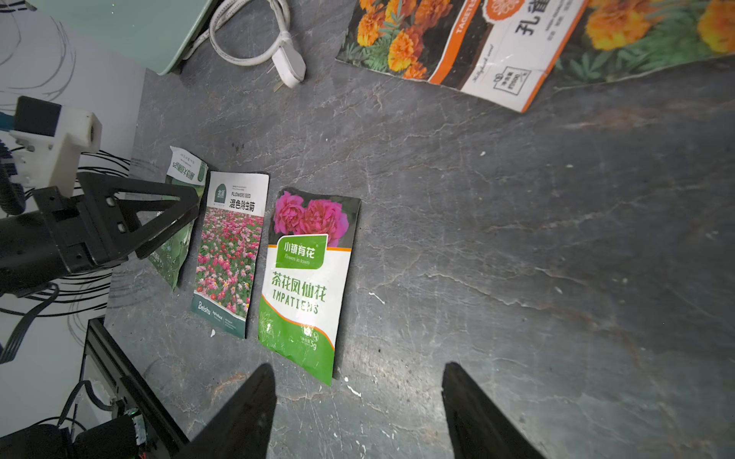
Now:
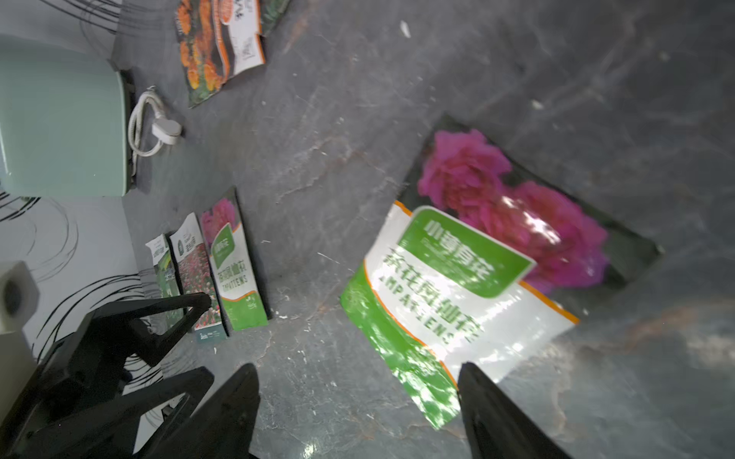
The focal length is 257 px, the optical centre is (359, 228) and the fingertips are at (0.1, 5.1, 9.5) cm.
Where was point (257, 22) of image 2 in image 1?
[550, 59]
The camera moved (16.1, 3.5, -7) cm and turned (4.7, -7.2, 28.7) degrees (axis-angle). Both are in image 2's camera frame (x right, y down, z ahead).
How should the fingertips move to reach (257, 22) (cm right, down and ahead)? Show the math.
In image 1: (550, 59)
Lens distortion: small
Without the rotation = (550, 59) rotated by (-4.7, 7.2, -28.7) degrees = (483, -3)
Parallax in x = 483 - 257 = 226 px
Pixels from centre = 483 - 359 = 124 px
Depth = (focal length · move right - pixels from centre · move ahead) / parallax = (257 · 16.1 - 124 · (-7)) / 226 = (4137.7 - (-868)) / 226 = 5005.7 / 226 = 22.1 cm
Right of the camera ≈ -8.9 cm
Down from the camera ≈ -16.5 cm
Offset = (right, down, depth) - fingertips = (-8.9, -16.5, 22.1) - (0.1, 5.1, 9.5) = (-9.0, -21.6, 12.6) cm
Is that point where the fingertips would close? no
